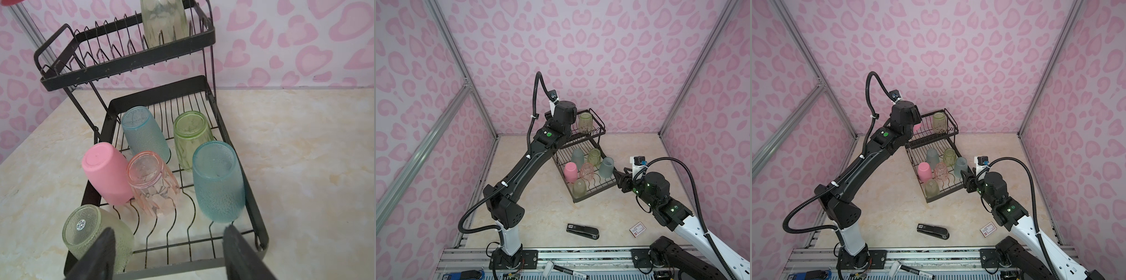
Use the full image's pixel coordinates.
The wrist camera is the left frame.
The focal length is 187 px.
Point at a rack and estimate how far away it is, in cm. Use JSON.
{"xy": [127, 63], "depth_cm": 26.6}
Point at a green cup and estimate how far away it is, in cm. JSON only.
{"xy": [163, 15], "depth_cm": 29.8}
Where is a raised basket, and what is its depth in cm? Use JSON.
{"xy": [202, 36], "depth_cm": 24.9}
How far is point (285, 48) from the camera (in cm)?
46.5
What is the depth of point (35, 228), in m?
0.411
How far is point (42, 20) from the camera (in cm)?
67.9
